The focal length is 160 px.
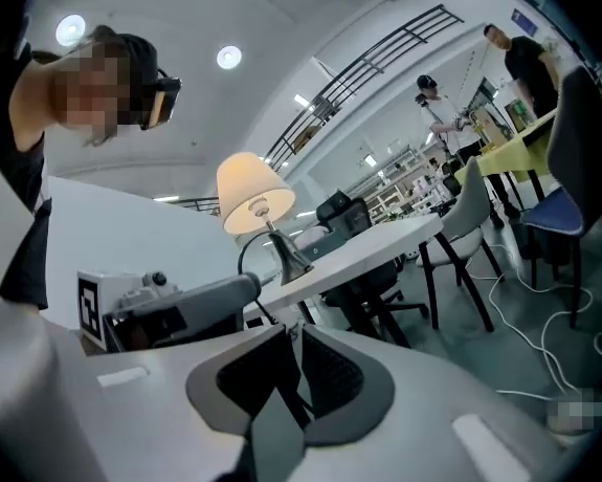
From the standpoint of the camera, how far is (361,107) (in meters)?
2.363

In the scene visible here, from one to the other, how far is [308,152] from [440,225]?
3.566m

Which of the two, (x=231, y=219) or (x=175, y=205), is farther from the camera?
(x=175, y=205)

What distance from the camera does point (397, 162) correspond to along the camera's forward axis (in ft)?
8.347

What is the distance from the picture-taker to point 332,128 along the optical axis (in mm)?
2730

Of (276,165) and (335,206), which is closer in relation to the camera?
(335,206)

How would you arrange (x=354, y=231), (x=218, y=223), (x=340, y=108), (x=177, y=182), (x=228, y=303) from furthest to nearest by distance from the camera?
1. (x=177, y=182)
2. (x=340, y=108)
3. (x=218, y=223)
4. (x=354, y=231)
5. (x=228, y=303)

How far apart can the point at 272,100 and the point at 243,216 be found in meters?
5.228

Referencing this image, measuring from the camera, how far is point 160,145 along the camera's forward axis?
133.01 inches

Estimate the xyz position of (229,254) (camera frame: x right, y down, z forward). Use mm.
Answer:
(-1132, 204, 2376)

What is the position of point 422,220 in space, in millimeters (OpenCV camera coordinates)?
(147, -26, 167)

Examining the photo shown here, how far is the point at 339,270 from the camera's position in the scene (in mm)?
179

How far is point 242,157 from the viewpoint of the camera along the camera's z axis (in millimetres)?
376

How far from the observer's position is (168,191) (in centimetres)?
487.8

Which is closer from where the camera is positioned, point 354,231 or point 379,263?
point 379,263

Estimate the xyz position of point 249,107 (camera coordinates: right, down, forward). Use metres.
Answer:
(-1.474, -3.995, 3.799)

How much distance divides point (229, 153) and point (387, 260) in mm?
6314

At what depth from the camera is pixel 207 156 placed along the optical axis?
184.16 inches

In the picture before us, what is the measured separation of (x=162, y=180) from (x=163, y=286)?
6813 millimetres

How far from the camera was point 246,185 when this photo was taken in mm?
333

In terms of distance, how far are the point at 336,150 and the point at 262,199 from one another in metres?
3.376

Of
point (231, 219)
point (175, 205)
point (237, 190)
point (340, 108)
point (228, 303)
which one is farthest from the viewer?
point (340, 108)

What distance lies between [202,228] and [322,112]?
3.457m
